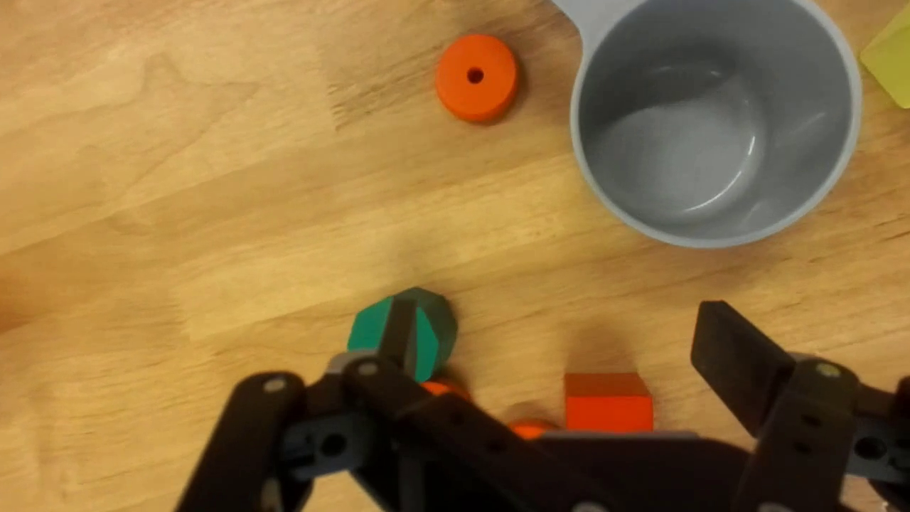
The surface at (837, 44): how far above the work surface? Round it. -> ~6 cm
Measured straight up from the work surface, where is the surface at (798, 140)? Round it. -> ~3 cm
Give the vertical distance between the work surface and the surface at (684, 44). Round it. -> ~3 cm
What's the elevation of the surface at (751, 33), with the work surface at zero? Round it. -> ~4 cm
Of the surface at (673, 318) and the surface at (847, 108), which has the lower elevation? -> the surface at (673, 318)
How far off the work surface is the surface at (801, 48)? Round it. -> ~5 cm
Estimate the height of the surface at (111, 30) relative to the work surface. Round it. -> ~0 cm
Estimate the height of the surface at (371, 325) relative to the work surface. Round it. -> ~4 cm
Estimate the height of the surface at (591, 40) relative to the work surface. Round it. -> ~6 cm
